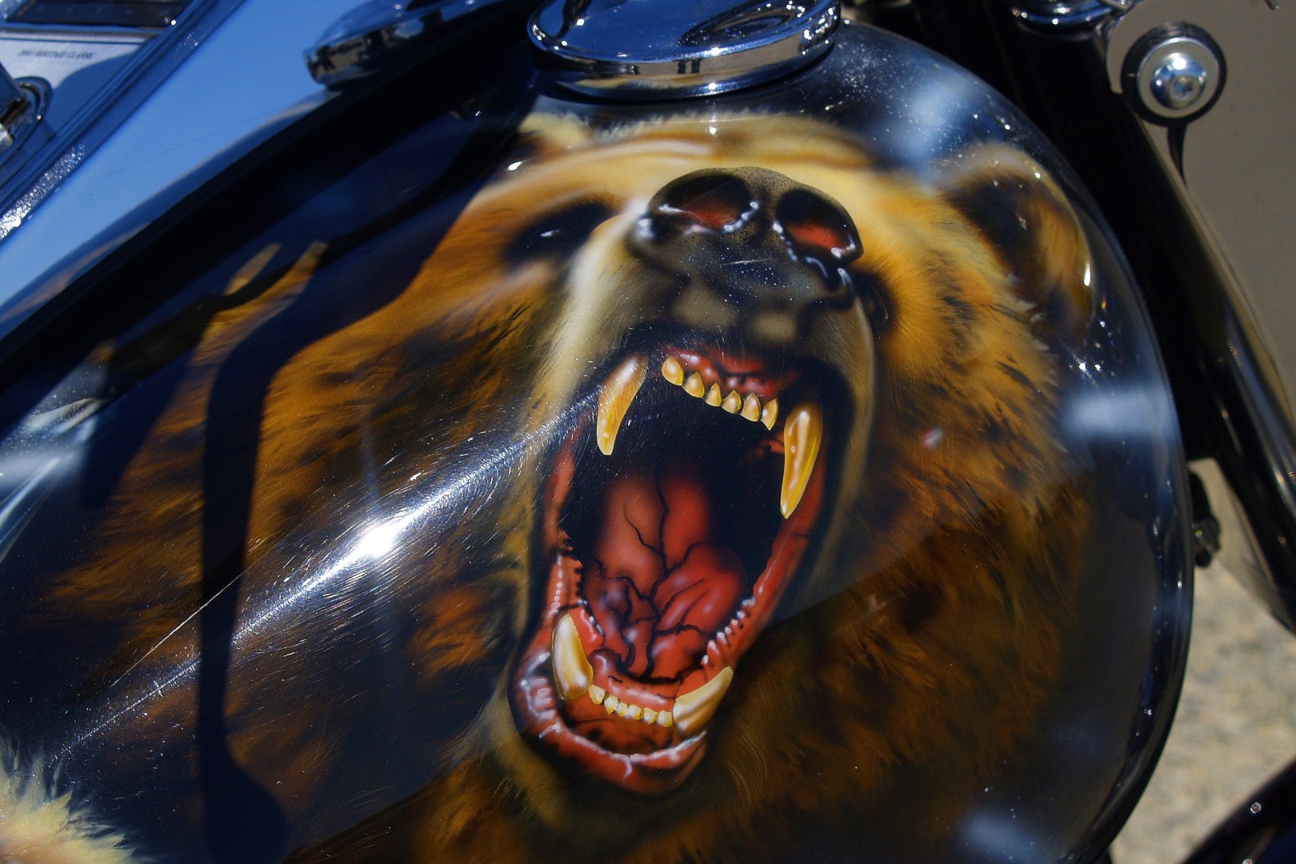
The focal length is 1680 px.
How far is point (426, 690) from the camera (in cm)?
38.0
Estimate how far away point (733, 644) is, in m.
0.40
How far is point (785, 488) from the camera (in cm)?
40.2
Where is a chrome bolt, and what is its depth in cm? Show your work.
Pixel: (1178, 75)
Endpoints: (1143, 105), (1214, 46)
Span in pixels = sqrt((1214 - 1143)^2 + (105 - 46)^2) = 92 px
Actual span: about 2.7 cm
Depth = focal length * actual span / span in pixels = 1680 * 2.7 / 92 = 49.3 cm
